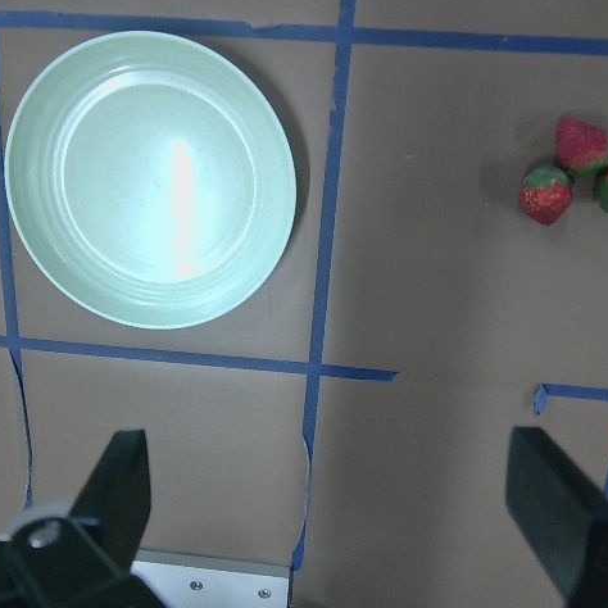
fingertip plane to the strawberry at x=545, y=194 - 24 centimeters
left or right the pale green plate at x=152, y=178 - left
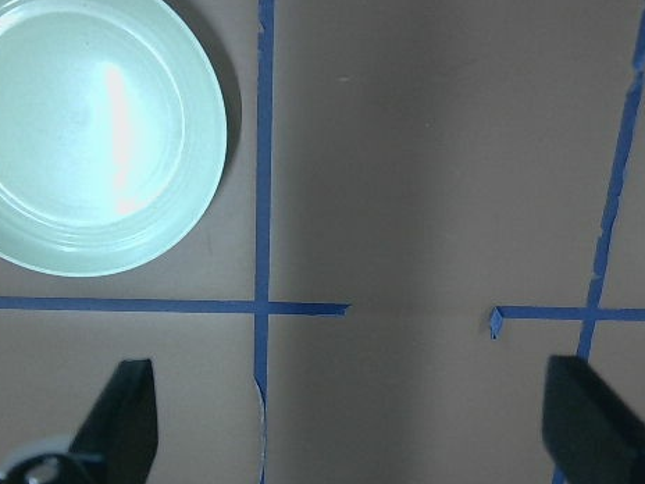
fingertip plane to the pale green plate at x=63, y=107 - 27 centimeters
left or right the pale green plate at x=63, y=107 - left
